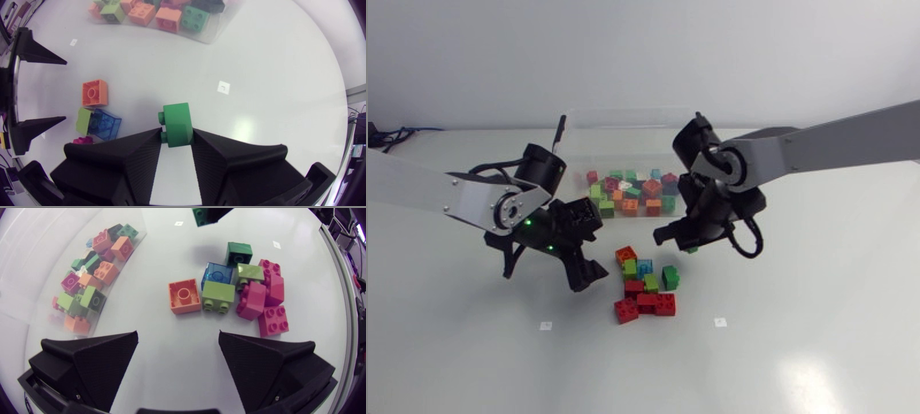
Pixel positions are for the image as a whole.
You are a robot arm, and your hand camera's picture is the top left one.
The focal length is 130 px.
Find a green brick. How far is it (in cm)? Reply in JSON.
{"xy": [178, 122], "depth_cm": 9.8}
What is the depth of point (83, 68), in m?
0.168
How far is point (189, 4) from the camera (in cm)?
10.5
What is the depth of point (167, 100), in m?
0.160
